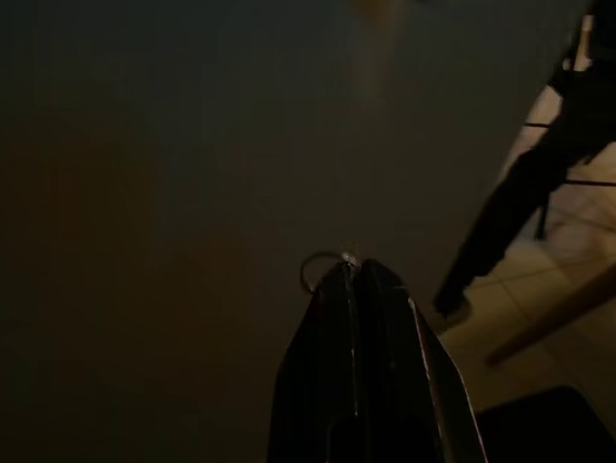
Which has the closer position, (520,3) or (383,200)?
(520,3)

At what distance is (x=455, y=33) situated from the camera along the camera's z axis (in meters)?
0.27

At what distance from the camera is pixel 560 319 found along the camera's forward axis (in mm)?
847

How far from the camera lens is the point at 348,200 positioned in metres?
0.34

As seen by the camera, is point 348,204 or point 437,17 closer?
point 437,17

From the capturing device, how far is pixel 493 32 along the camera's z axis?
0.899 ft

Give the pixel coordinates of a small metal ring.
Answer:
[323,267]

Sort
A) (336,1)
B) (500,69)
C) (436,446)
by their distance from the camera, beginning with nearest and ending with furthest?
(436,446) → (336,1) → (500,69)

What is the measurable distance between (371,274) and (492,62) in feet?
0.83

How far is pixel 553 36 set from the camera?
0.29 meters

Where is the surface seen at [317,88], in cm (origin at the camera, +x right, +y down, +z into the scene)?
(0.6, -8.4, 26.5)

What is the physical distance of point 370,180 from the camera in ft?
1.11

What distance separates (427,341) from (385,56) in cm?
22.1

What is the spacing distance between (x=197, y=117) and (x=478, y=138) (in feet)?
0.69

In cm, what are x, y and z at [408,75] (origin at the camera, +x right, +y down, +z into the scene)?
(6.2, -9.7, 27.8)

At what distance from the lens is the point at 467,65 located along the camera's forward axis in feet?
0.94

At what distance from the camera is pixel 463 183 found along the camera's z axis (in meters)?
0.38

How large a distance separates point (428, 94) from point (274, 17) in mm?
120
